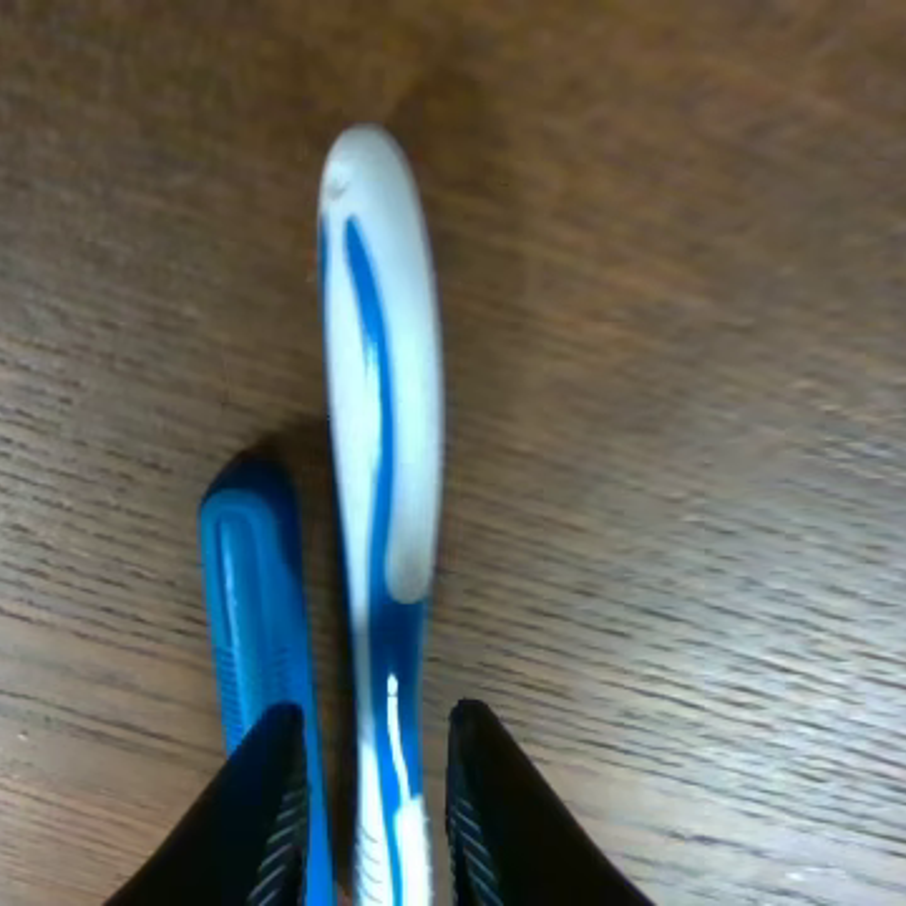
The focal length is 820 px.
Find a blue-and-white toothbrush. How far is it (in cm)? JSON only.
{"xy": [378, 300], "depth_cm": 7.9}
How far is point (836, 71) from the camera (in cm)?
7.4
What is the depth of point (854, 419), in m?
0.088
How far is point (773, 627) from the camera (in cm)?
10.1
